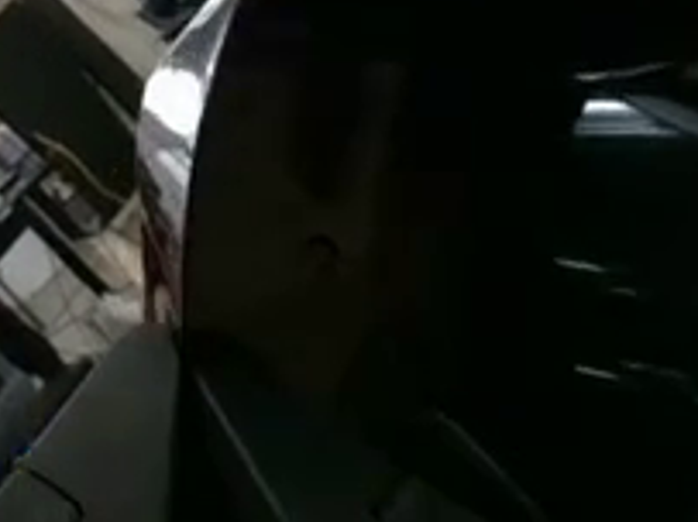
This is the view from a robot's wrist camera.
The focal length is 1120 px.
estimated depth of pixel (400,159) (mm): 146
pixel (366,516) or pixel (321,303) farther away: pixel (321,303)
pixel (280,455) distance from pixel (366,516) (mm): 10
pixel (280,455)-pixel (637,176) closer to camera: pixel (280,455)
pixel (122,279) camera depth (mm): 4516
